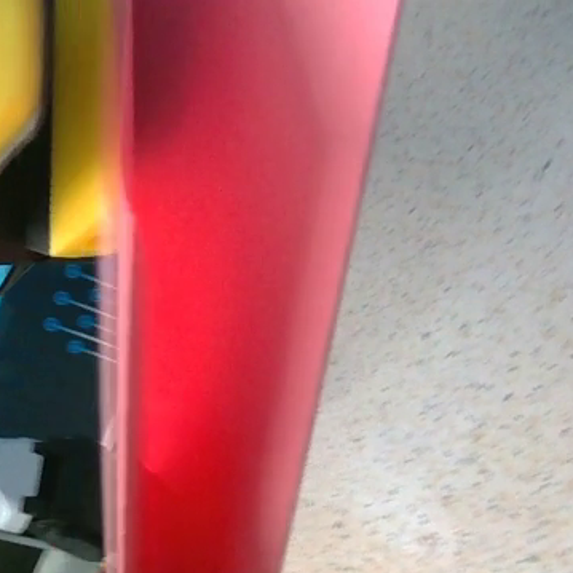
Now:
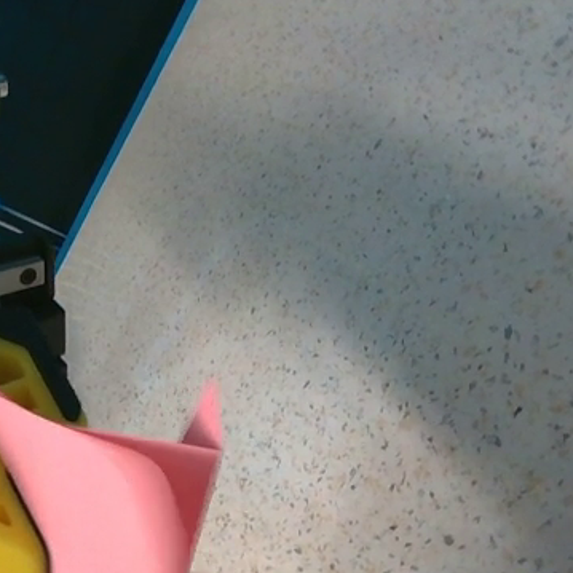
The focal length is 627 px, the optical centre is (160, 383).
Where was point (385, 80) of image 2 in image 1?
[538, 113]
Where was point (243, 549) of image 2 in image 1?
[456, 569]
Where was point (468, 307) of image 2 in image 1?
out of view
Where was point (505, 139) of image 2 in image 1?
out of view
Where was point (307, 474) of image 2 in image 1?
[522, 487]
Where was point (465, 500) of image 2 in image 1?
out of view
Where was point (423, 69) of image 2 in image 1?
out of view
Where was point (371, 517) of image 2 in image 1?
out of view
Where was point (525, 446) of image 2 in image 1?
out of view
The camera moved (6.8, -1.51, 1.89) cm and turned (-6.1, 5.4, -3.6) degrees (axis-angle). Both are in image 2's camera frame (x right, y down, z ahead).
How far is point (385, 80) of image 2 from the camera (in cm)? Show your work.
In image 1: (538, 113)
Lens distortion: too large to triangulate
Depth by eye ~ 31.8 cm
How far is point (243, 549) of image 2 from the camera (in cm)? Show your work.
In image 1: (456, 569)
Lens distortion: small
Corrected for the turn = (456, 569) rotated by (6.1, -5.4, 3.6) degrees = (371, 508)
Parallax in x = 371 - 243 = 128 px
Pixels from centre = 371 - 160 = 211 px
Depth = (focal length * move right - pixels from centre * move ahead) / parallax = (627 * 6.8 - 211 * 1.89) / 128 = (4263.6 - 398.79) / 128 = 3864.81 / 128 = 30.2 cm
